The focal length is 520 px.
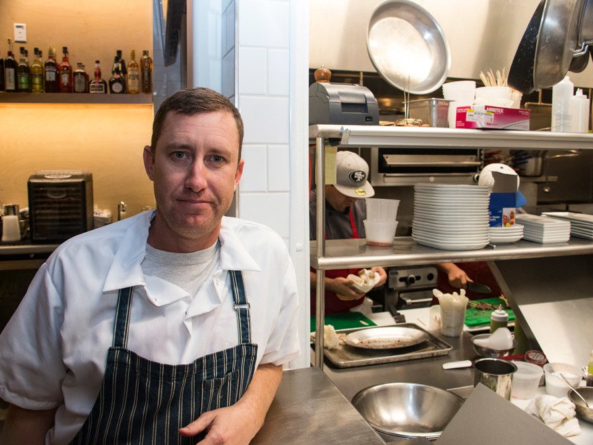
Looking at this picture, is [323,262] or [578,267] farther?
[578,267]

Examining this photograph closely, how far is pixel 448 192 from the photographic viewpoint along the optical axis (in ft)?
6.70

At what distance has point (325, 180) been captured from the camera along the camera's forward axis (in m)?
1.89

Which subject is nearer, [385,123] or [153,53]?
[385,123]

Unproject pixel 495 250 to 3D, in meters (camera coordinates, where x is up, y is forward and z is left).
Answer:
(-0.11, 2.07, -0.81)

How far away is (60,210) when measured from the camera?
3.58 m

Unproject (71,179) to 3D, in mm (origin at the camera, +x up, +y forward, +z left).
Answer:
(294, 3576, 1553)

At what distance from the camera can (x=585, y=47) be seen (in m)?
1.36

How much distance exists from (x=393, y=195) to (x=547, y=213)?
2362 millimetres

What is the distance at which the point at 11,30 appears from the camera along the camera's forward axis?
411 cm

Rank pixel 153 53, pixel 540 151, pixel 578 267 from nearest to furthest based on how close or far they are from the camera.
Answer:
pixel 578 267
pixel 153 53
pixel 540 151

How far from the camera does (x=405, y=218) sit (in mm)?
4887

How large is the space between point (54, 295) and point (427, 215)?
146cm

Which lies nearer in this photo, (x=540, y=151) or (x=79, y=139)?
(x=79, y=139)

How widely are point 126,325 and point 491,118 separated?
157 centimetres

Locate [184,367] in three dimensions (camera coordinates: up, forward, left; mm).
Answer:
(-345, 1229, 266)

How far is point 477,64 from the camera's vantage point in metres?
3.22

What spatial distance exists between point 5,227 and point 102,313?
115 inches

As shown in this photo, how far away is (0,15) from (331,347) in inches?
149

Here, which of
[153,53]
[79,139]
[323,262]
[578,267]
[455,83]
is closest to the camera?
[323,262]

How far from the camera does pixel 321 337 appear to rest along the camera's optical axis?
191cm

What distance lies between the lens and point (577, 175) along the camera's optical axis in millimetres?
5522

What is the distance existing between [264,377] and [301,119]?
876 millimetres
